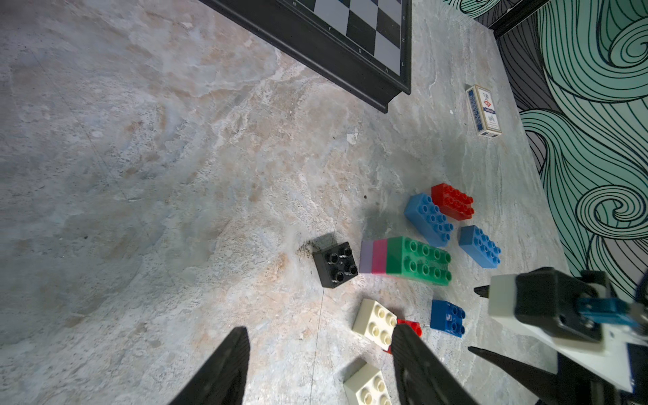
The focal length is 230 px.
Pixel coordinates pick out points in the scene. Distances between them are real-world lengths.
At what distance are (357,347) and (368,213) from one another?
5.11 inches

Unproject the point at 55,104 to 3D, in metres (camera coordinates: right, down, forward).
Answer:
(-0.178, -0.065, 0.152)

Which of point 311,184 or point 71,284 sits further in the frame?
point 311,184

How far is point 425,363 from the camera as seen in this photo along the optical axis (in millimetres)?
71

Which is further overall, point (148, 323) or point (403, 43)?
point (403, 43)

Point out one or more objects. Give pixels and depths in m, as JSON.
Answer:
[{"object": "green oblong brick", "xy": [419, 261], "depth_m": 0.208}, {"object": "black brick", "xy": [335, 264], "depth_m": 0.206}]

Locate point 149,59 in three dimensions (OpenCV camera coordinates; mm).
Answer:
(-140, -113, 186)

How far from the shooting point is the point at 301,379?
19.1 centimetres

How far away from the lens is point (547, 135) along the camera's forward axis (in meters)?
0.578

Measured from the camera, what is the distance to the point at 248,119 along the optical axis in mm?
217

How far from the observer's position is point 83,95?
0.161m

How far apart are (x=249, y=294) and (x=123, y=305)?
0.263 ft

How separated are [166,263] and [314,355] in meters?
0.140

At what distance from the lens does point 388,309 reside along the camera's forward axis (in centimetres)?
24.8

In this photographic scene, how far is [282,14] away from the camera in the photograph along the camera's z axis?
22.4cm

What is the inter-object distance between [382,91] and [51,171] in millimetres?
313

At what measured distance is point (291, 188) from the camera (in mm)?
223

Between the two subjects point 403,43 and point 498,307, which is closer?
point 498,307
